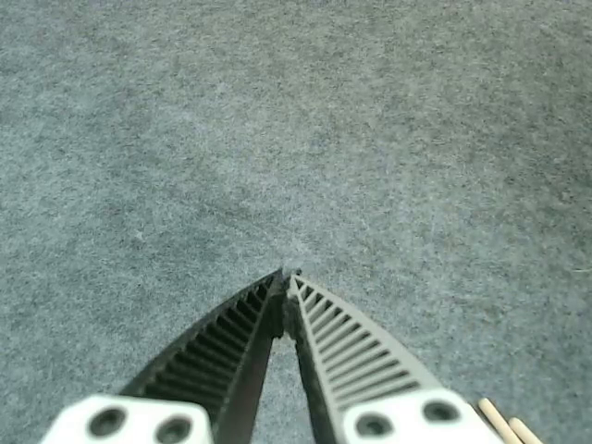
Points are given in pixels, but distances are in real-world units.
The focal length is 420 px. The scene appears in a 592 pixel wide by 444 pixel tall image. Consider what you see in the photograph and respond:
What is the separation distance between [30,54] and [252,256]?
21.6 centimetres

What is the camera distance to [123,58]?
282 millimetres

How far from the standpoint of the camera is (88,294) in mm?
213

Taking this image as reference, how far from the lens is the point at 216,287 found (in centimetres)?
21.4

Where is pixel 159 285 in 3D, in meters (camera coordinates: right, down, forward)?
(-0.069, 0.033, 0.215)

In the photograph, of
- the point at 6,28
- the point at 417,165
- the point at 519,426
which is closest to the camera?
the point at 519,426

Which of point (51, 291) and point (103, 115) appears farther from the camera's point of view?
point (103, 115)

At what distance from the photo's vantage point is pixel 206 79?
0.898ft

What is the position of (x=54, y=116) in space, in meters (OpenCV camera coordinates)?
(-0.150, -0.066, 0.262)

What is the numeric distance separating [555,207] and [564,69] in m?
0.11

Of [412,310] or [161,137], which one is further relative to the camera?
[161,137]

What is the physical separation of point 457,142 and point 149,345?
20.4cm

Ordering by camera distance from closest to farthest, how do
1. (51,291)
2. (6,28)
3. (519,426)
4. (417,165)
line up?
1. (519,426)
2. (51,291)
3. (417,165)
4. (6,28)

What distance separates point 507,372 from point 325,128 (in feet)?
0.53

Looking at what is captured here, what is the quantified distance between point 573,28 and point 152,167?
0.30 metres

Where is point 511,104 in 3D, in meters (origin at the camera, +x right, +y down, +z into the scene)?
(0.135, -0.073, 0.262)

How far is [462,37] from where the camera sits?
288 mm

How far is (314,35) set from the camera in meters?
0.29

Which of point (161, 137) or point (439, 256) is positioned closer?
point (439, 256)

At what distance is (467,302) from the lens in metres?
0.21

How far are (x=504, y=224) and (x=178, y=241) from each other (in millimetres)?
176

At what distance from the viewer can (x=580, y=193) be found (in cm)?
23.6

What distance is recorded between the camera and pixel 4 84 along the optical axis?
0.896 ft
